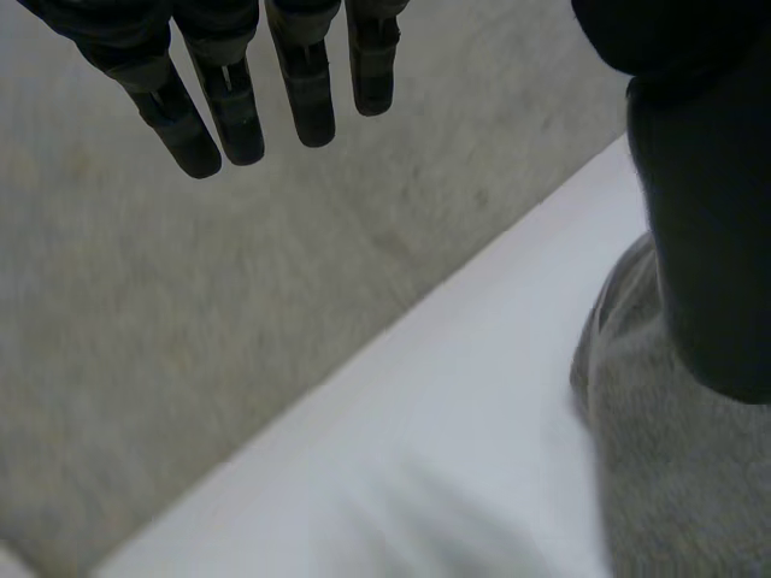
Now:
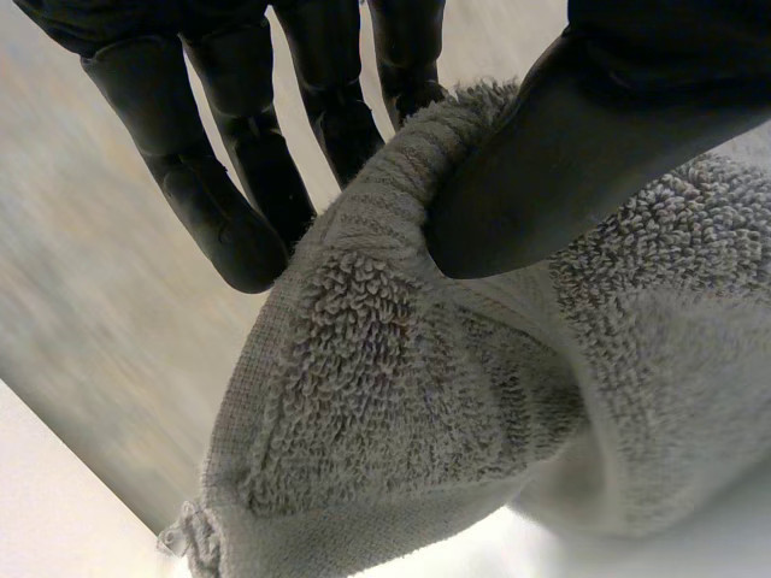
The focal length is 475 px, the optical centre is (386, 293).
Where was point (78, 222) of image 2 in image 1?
out of view
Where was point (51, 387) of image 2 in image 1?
out of view
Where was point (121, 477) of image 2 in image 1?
[19, 535]
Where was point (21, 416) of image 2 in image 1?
out of view
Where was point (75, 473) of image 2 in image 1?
out of view
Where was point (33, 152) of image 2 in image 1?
out of view
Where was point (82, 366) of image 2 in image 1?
out of view
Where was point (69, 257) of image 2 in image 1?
out of view
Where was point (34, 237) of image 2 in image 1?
out of view
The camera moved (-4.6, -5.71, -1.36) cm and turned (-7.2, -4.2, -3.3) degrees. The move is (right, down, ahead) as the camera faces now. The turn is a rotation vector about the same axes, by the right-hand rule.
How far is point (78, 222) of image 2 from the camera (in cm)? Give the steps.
In image 1: out of view, so can't triangulate
Depth ≈ 55.6 cm
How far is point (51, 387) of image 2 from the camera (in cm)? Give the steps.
In image 1: out of view, so can't triangulate
Depth ≈ 57.2 cm
